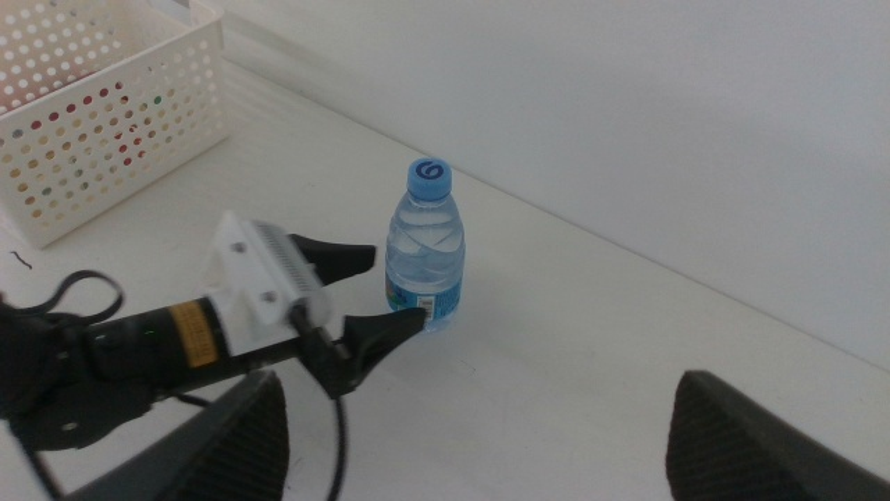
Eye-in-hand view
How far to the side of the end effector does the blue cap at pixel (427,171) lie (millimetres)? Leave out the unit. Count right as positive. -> -19
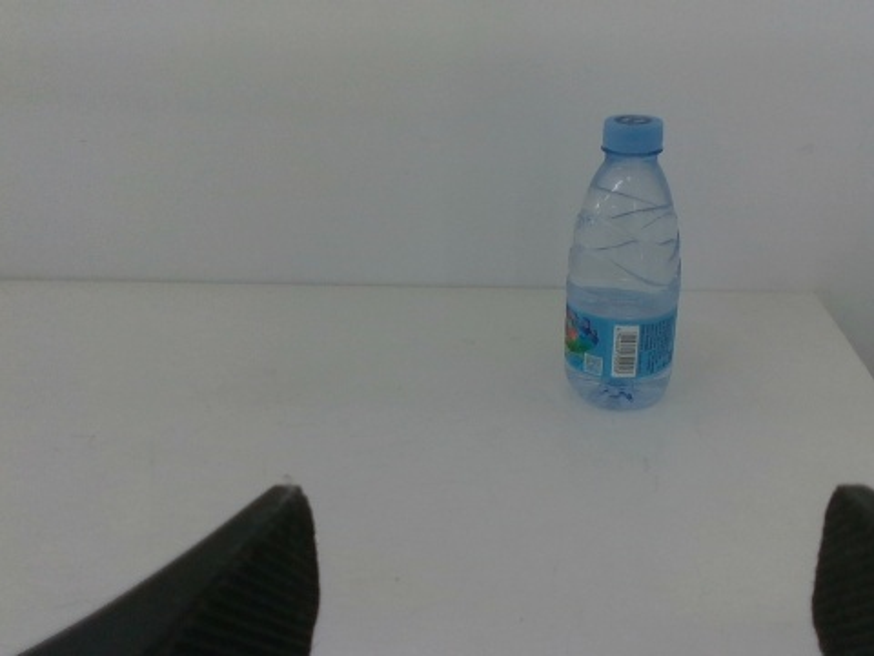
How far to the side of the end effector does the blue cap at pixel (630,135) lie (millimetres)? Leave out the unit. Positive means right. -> +48
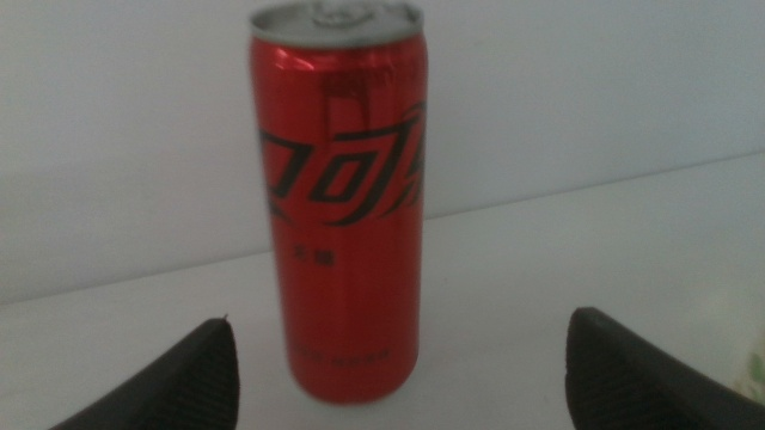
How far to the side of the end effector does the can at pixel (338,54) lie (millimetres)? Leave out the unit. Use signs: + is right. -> -16
